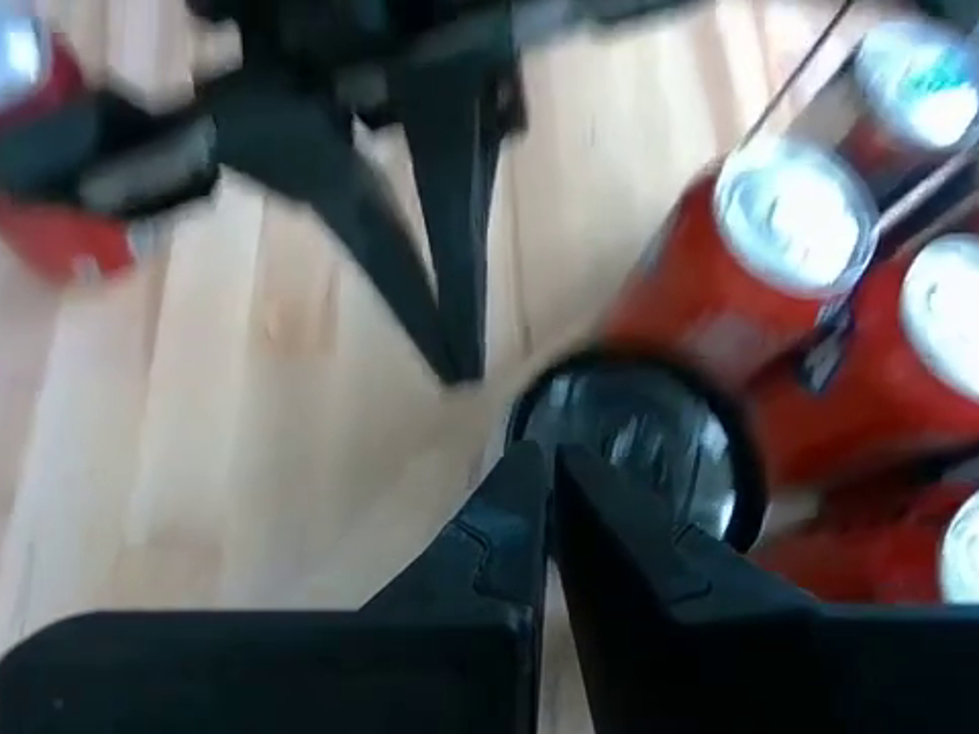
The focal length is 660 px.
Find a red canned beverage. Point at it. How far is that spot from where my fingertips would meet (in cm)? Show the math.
Where the fingertips would meet: at (562, 477), depth ≈ 10.9 cm
Red canned beverage: at (900, 113), depth ≈ 22.1 cm
Ahead = object depth - fingertip depth = 22.1 - 10.9 = 11.2 cm
Right of the fingertips ≈ 12.5 cm
Down from the fingertips ≈ -10.3 cm
Straight-line distance = sqrt(ahead^2 + right^2 + down^2) = sqrt(11.2^2 + 12.5^2 + (-10.3)^2) = 19.7 cm
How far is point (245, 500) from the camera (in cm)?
30.4
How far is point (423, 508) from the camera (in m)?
0.32
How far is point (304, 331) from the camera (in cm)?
34.1
